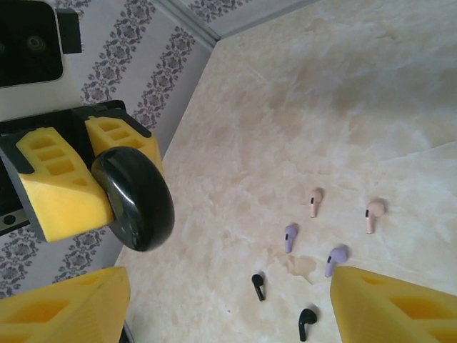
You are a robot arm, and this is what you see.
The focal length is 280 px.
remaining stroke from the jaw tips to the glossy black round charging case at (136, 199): 2.5 centimeters.
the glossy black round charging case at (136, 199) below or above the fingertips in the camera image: Above.
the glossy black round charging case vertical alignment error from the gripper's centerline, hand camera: Up: 1.6 centimeters.
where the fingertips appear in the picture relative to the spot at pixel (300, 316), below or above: Above.
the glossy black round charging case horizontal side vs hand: Left.
